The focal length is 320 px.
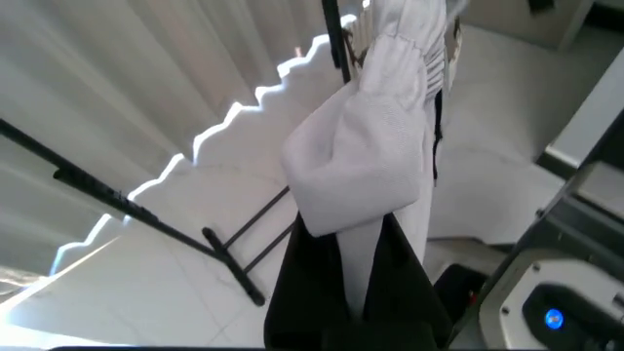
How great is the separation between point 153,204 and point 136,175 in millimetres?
154

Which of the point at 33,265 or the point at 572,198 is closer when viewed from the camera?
the point at 572,198

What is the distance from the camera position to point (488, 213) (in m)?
1.111

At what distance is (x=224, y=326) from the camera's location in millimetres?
1131

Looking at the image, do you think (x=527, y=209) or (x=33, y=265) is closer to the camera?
(x=527, y=209)

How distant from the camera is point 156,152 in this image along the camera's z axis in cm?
145.9

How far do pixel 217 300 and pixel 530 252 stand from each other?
108.3 centimetres

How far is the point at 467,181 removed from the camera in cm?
118.4

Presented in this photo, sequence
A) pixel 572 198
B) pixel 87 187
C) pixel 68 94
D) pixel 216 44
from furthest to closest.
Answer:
1. pixel 216 44
2. pixel 68 94
3. pixel 87 187
4. pixel 572 198

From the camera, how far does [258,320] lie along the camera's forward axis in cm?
111.3

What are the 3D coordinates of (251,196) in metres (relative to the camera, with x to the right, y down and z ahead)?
(-0.251, 0.085, 1.371)

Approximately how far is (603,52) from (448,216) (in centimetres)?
101.7

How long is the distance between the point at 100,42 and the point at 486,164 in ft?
4.728

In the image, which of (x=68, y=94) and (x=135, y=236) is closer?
(x=68, y=94)

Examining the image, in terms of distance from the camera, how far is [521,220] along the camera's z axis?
1.069 meters

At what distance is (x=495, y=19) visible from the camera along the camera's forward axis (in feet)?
4.798

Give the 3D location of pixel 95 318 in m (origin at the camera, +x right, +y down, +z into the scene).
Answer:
(-0.856, 0.567, 1.255)

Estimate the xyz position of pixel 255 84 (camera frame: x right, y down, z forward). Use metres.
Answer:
(-0.263, -0.457, 1.566)

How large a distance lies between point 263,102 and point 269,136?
8.57 inches

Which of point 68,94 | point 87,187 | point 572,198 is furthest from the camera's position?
point 68,94

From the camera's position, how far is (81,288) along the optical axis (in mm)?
1338

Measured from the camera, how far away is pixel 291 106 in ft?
5.135

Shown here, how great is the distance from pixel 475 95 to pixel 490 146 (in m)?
0.271
